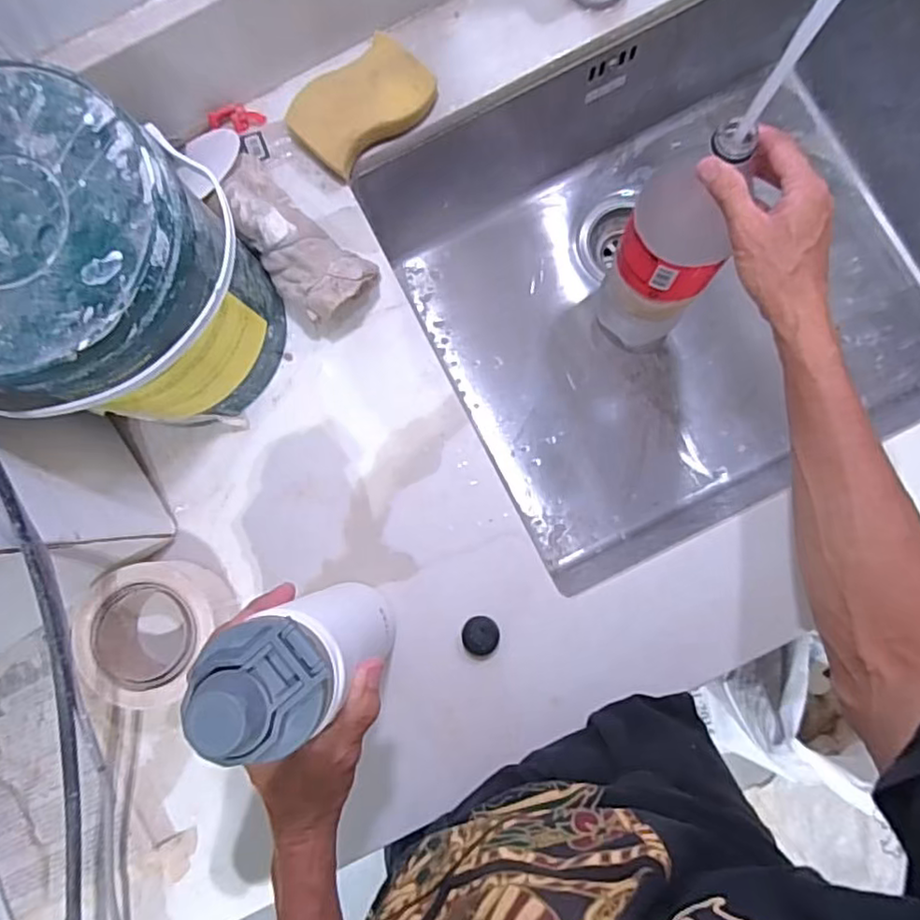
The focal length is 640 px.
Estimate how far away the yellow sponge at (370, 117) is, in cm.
53.7
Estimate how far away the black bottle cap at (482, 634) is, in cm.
50.3
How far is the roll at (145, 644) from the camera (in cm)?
49.4
